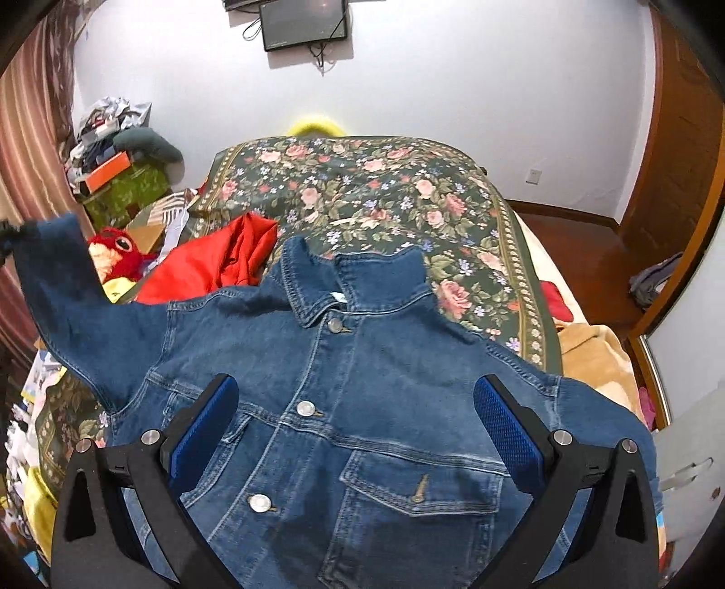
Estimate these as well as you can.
**Give the depth of the surface at (x=468, y=84) relative to the camera.**
0.994 meters.

**Hey, which is nearer the camera, the surface at (x=446, y=448) or the surface at (x=260, y=510)?**
The surface at (x=260, y=510).

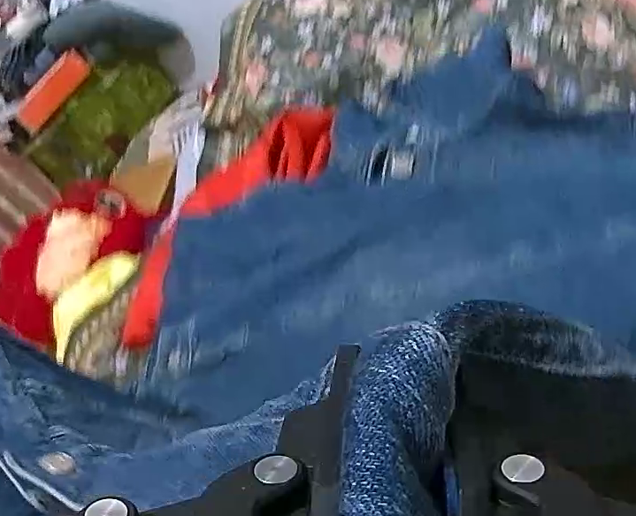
**Give the depth of the surface at (x=614, y=26) relative to the camera.**
0.445 meters.

**Hey, which is nearer the camera, the surface at (x=295, y=481) or the surface at (x=495, y=160)?**
The surface at (x=295, y=481).

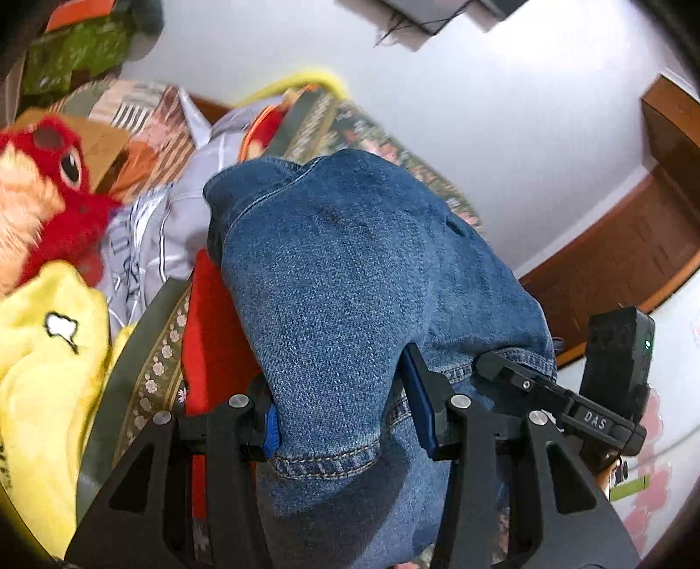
**Give the depth of the surface at (x=388, y=293) relative to the camera.**
0.113 meters.

**Hey, which is nearer the camera, the surface at (x=313, y=75) or the surface at (x=155, y=422)?**
The surface at (x=155, y=422).

